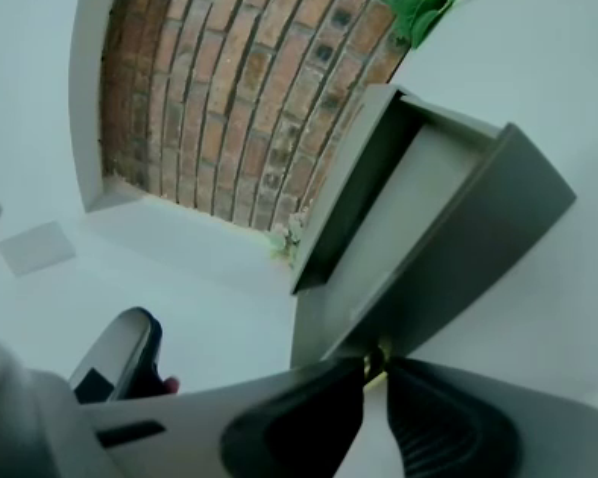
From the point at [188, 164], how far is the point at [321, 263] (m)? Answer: That's roughly 0.541 m.
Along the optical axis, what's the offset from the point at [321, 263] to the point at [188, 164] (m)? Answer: Roughly 0.368 m farther from the camera.
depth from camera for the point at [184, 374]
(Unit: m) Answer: Somewhere near 0.539 m.
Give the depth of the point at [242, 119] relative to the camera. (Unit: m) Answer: Estimated at 0.516 m.
